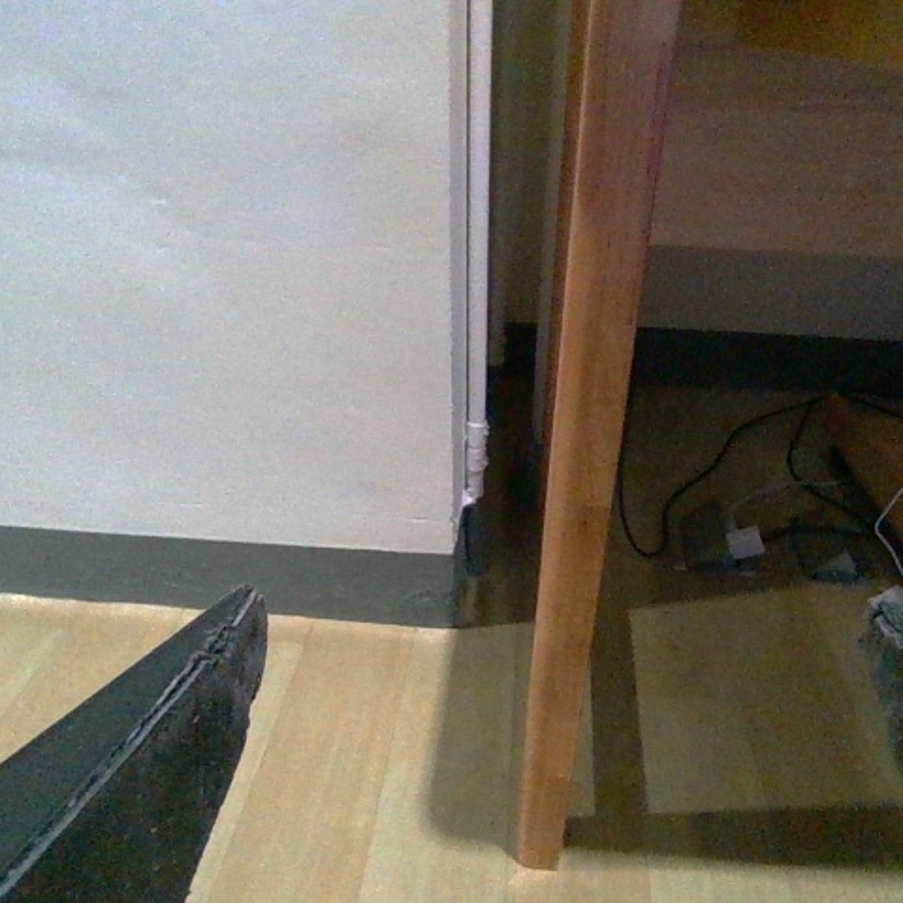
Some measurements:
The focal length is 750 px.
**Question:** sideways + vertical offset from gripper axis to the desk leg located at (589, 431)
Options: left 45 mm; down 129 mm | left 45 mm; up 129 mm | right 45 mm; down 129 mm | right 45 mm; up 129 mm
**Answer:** right 45 mm; down 129 mm

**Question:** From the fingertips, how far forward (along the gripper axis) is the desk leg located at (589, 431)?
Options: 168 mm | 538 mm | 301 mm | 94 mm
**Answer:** 301 mm

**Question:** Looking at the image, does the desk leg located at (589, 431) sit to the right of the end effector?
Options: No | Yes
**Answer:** Yes

